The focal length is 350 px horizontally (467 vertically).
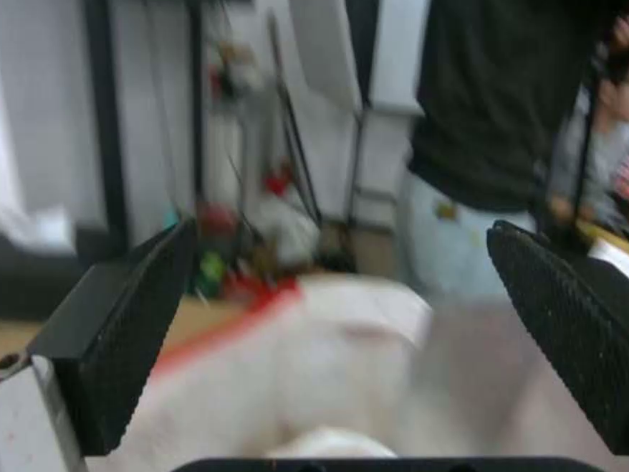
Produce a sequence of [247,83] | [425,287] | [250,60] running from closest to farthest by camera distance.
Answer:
[425,287], [247,83], [250,60]

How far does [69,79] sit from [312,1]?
930 millimetres

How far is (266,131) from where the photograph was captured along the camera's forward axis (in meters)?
2.184

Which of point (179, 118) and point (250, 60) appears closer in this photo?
point (179, 118)

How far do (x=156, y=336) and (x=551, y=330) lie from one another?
10.6 centimetres

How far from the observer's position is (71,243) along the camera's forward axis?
0.589 metres

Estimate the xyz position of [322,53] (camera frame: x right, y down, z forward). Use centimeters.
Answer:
(3.3, -57.0, 142.9)

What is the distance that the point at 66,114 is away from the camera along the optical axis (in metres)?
0.668

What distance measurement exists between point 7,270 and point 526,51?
962mm

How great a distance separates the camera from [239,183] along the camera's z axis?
1691mm

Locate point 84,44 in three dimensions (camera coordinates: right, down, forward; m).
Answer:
(-0.456, -0.285, 0.674)

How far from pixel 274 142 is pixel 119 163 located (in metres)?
1.768

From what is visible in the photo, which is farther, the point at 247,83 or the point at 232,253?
the point at 247,83

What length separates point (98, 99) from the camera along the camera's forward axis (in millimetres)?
666

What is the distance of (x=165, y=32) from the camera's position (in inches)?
38.77

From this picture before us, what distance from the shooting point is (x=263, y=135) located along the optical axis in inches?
82.24

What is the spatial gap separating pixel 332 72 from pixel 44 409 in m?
1.477

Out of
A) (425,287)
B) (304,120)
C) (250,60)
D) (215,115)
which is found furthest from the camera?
(304,120)

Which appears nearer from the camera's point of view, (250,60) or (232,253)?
(232,253)

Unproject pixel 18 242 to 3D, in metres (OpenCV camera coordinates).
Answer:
(-0.490, 0.008, 0.565)

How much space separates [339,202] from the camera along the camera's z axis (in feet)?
9.374

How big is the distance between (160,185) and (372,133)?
179.8 centimetres

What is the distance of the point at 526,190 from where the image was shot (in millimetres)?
781
